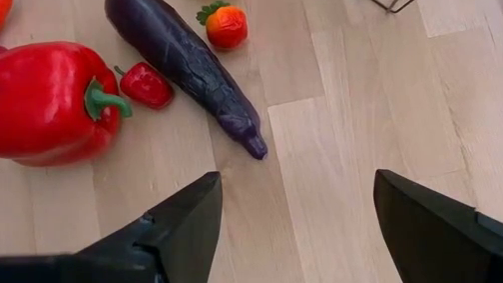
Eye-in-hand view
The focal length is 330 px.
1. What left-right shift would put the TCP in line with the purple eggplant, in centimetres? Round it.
left: 7 cm
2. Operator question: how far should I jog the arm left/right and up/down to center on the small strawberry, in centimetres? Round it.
left: 4 cm / up: 5 cm
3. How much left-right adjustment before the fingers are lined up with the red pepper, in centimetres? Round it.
left: 15 cm
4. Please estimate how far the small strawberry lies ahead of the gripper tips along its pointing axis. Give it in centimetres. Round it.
about 16 cm
